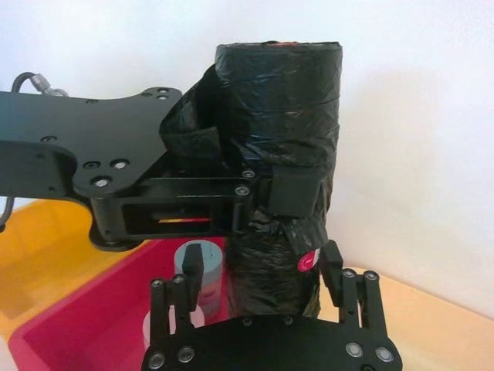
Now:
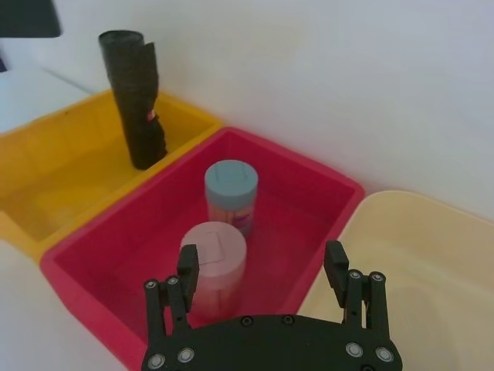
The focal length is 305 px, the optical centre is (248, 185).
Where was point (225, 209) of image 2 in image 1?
hidden
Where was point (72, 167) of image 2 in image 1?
[58, 245]
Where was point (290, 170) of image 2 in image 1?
hidden
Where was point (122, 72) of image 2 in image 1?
hidden
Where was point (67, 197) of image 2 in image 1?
[49, 275]
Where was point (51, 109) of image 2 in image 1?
hidden
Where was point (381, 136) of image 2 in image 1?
[333, 219]
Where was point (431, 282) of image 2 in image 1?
hidden
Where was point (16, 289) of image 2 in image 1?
out of view
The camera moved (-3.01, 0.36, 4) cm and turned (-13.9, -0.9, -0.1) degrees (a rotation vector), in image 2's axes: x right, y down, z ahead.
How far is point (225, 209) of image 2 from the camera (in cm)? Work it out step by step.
Same point in image 1: hidden, so can't triangulate
Depth by eye ≈ 27.4 cm
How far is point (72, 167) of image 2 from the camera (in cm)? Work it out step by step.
Same point in image 1: (58, 245)
Lens distortion: small
With the camera's turn undone = (58, 245) rotated by (13.9, 0.9, 0.1) degrees = (68, 170)
Disparity in x = 68 − 72 = -4 px, too small to triangulate
Depth by eye ≈ 38.7 cm
